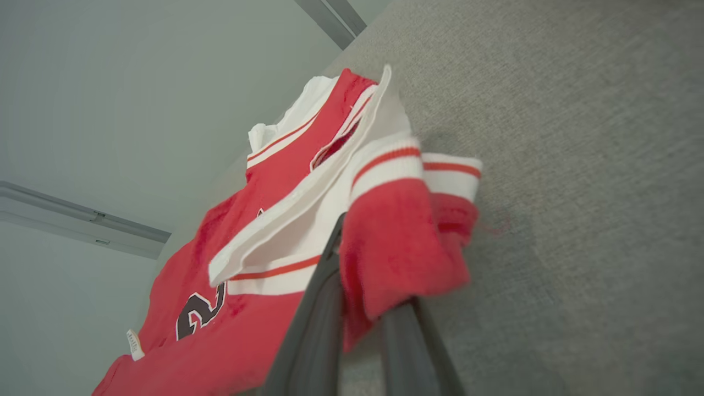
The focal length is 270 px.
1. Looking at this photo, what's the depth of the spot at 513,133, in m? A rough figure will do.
roughly 0.13 meters
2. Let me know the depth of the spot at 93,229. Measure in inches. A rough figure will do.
roughly 34 inches
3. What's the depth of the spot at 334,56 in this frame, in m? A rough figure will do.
roughly 0.63 meters
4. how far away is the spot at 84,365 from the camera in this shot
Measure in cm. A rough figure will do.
roughly 74 centimeters
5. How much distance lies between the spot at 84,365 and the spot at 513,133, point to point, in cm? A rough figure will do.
roughly 118 centimeters
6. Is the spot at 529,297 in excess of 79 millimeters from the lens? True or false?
true
